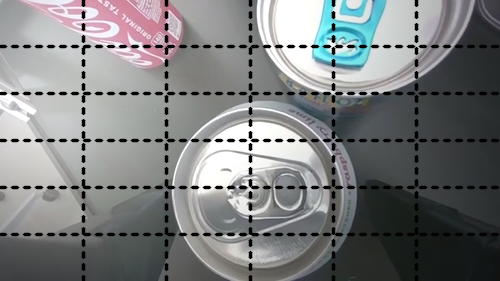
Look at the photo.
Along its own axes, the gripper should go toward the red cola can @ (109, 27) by 10.4 cm left and 6.8 cm up.
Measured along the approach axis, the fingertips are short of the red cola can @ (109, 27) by 8.7 cm.
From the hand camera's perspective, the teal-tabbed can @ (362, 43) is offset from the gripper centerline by 5.7 cm up.
